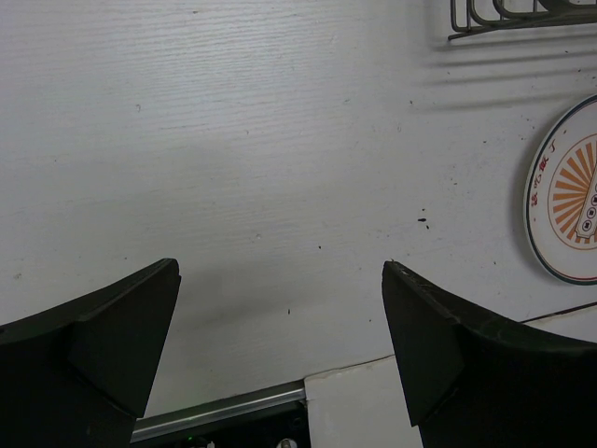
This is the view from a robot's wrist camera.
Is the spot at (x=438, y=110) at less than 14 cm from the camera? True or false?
False
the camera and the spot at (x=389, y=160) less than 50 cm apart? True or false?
True
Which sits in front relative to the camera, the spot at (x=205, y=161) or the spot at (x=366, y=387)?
Should be the spot at (x=205, y=161).
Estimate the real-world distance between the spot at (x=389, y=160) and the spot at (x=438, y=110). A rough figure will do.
Around 6 cm, point to point.
